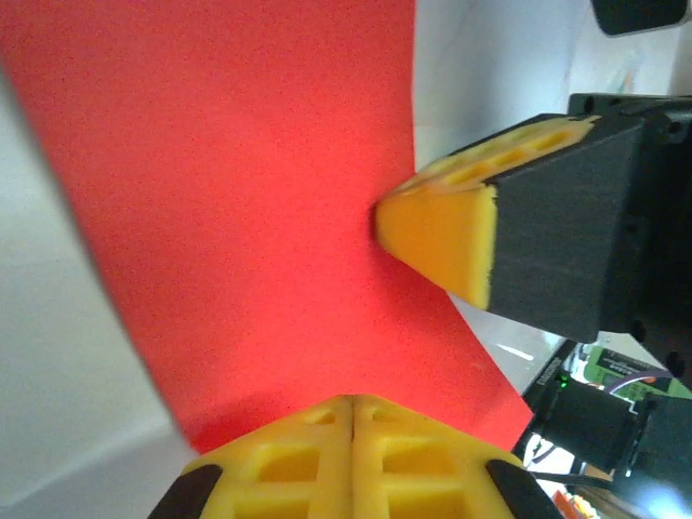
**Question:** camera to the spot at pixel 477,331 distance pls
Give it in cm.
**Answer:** 22.9

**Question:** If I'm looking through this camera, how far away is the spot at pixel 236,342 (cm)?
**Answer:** 10.8

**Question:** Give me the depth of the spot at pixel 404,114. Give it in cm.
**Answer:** 13.2

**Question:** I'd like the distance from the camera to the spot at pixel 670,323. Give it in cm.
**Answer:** 11.2

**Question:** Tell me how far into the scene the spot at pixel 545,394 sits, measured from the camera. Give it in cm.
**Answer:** 36.7

